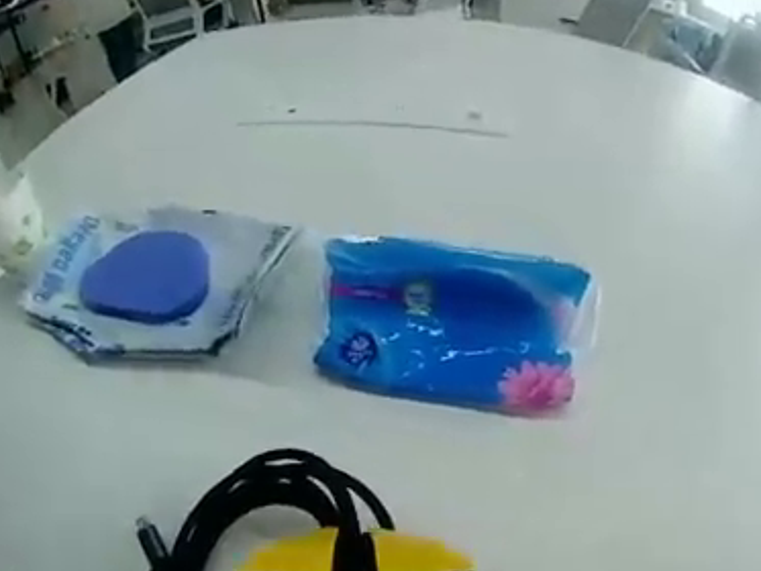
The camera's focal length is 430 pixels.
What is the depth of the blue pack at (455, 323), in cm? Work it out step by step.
True size: about 7.7 cm
Edge pixels: (445, 403), (466, 247)
Size in pixels = sqrt((466 - 445)^2 + (403 - 247)^2) = 157 px
Depth = focal length * true size / size in pixels = 430 * 7.7 / 157 = 21.1 cm
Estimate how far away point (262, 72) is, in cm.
54.0
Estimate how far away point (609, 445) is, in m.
0.18
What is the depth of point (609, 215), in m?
0.28
